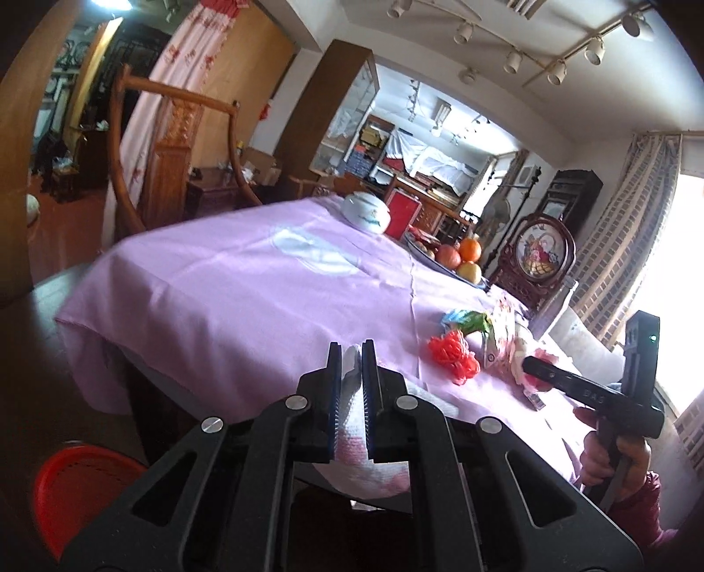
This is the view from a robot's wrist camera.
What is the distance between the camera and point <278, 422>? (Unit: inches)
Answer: 2.8 inches
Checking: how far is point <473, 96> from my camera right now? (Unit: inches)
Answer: 79.0 inches
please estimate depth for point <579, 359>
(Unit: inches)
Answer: 45.1 inches
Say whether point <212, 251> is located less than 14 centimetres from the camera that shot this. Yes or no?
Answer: No
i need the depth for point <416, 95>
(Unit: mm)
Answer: 3349 millimetres
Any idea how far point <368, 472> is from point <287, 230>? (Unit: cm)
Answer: 41.6 centimetres
